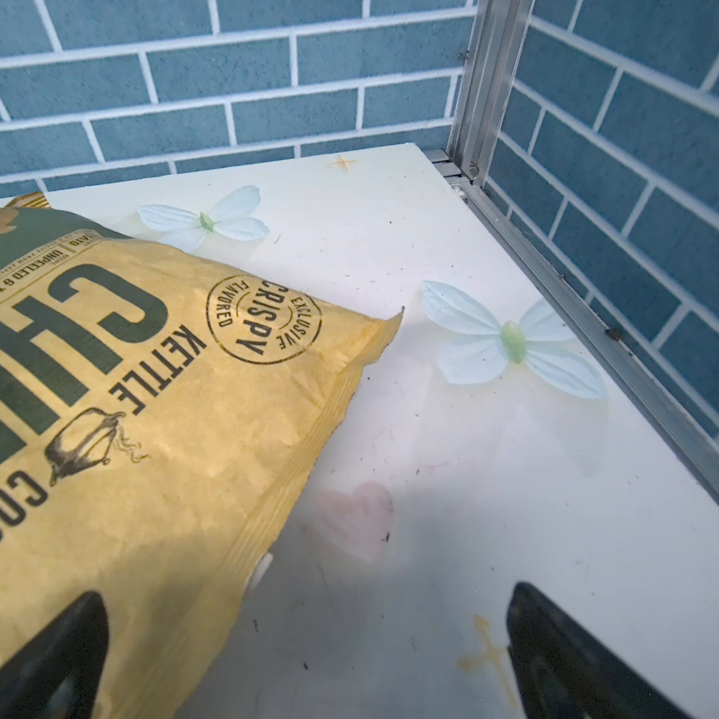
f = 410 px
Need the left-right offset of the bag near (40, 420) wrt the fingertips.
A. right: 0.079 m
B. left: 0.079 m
B
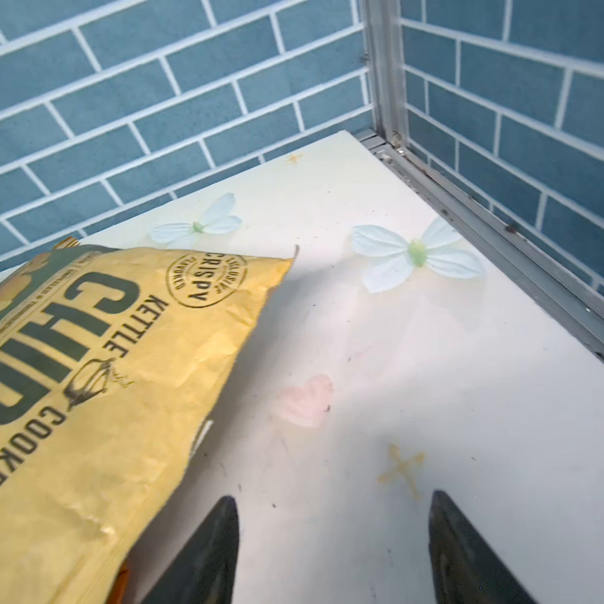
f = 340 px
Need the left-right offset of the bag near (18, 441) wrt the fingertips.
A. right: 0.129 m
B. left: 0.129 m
B
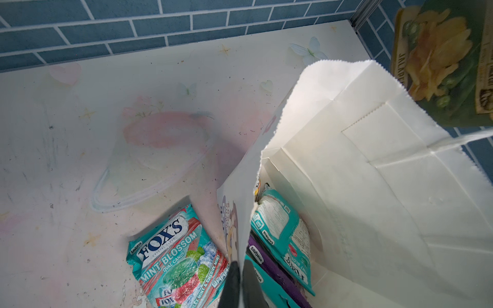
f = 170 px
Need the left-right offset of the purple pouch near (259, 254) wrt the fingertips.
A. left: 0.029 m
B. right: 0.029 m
B
